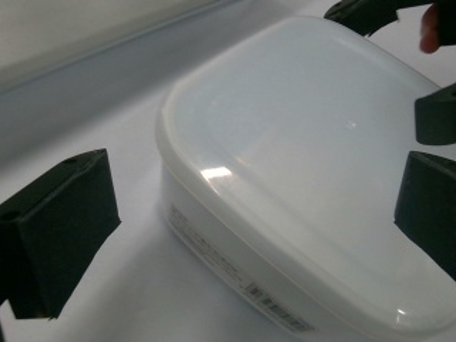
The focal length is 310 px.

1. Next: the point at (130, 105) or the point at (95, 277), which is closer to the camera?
The point at (95, 277).
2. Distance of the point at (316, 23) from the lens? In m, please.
Approximately 0.160 meters.
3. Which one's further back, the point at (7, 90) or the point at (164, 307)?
The point at (7, 90).
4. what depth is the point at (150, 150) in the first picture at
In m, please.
Approximately 0.167 meters.
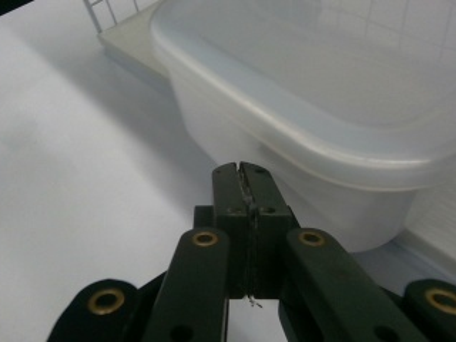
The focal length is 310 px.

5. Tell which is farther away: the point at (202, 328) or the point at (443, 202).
The point at (443, 202).
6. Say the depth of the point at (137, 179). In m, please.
Approximately 0.177 meters.
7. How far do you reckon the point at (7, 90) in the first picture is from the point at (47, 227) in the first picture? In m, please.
Approximately 0.139 meters.
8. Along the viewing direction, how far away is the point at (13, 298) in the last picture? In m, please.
Approximately 0.143 meters.
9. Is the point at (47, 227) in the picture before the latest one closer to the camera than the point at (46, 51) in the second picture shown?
Yes.
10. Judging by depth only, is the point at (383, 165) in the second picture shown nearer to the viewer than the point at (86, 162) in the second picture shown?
Yes.
